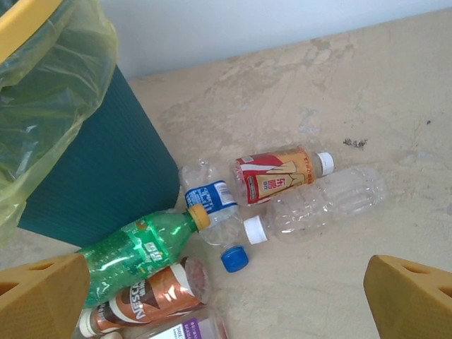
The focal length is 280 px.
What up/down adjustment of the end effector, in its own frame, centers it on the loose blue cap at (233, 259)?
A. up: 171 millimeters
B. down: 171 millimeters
B.
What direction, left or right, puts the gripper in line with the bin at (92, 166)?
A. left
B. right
A.
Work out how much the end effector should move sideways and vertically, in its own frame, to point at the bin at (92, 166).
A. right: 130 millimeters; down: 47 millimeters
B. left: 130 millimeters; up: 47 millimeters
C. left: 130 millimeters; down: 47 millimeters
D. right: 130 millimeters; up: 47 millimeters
C.
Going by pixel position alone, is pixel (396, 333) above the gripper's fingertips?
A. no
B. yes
A.
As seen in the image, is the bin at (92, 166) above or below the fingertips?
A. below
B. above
B.
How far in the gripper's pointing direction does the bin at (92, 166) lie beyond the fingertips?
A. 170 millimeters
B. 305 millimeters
A.
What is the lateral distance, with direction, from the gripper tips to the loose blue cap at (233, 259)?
right: 8 millimeters
